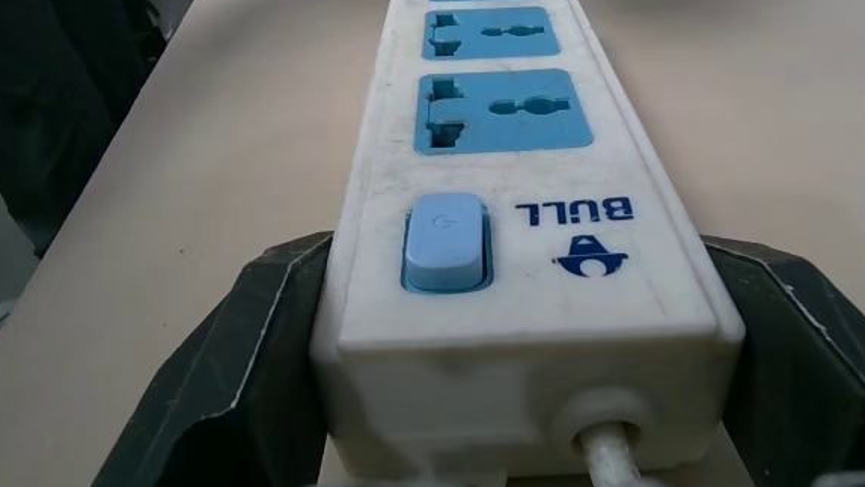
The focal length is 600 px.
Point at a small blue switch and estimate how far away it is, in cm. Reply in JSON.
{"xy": [446, 223], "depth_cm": 8.1}
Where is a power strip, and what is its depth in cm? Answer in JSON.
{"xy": [526, 296], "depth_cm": 7.5}
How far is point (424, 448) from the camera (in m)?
0.080
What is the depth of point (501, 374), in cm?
7.2
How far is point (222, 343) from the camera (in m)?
0.065
